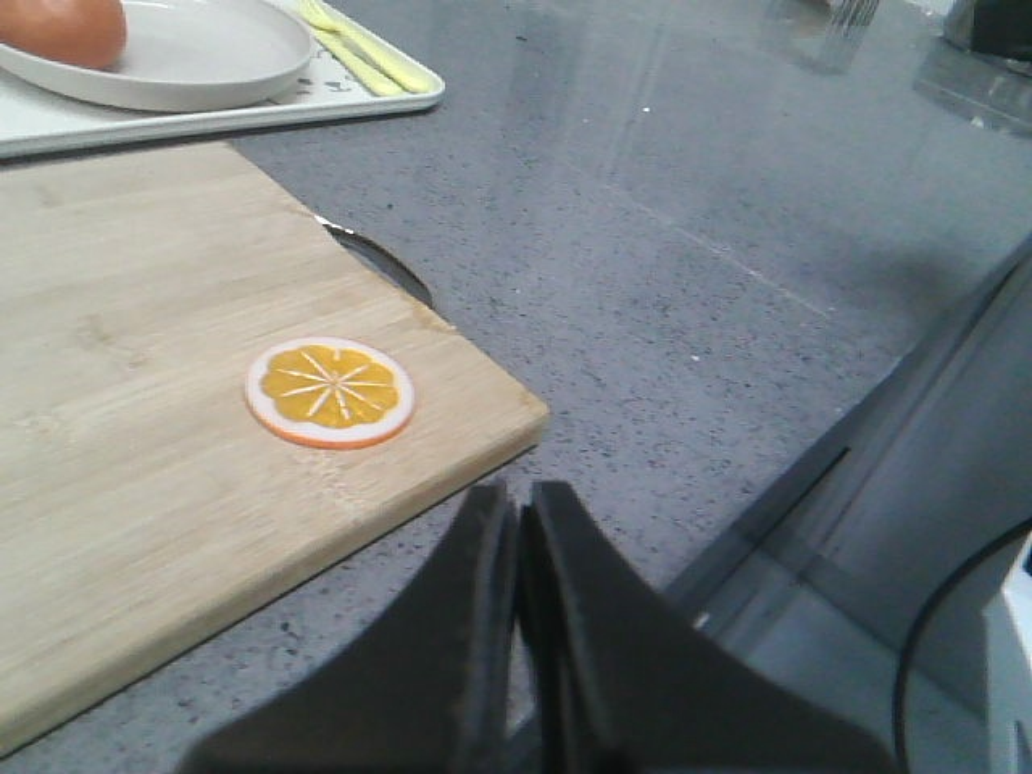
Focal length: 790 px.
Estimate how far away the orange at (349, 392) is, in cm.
27.3
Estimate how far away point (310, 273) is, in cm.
33.6
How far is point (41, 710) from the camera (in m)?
0.19
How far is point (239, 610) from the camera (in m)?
0.22
